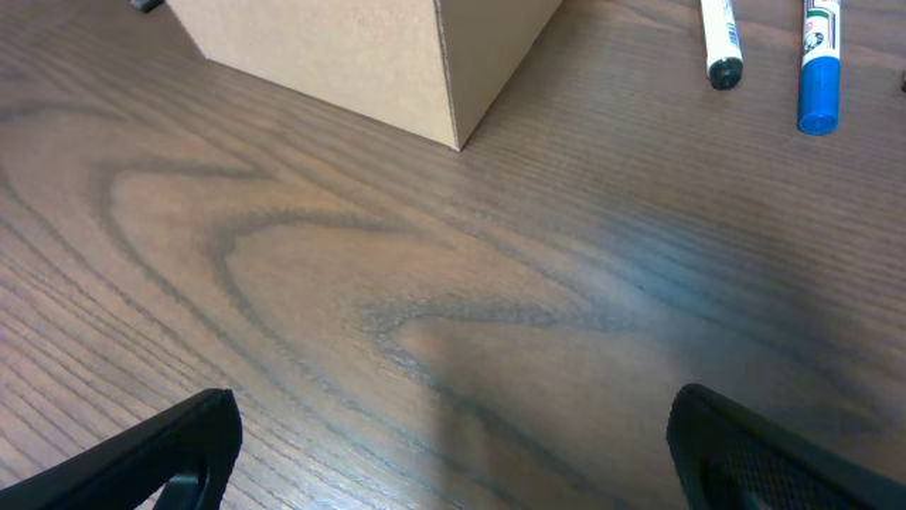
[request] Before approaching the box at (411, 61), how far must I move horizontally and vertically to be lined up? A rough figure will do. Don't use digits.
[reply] left: two centimetres, up: six centimetres
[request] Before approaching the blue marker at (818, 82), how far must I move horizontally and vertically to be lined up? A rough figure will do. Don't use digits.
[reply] right: eighteen centimetres, up: five centimetres
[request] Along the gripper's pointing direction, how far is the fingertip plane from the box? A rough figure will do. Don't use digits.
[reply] fourteen centimetres
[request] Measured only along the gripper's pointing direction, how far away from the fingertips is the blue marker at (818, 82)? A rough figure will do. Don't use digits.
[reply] sixteen centimetres
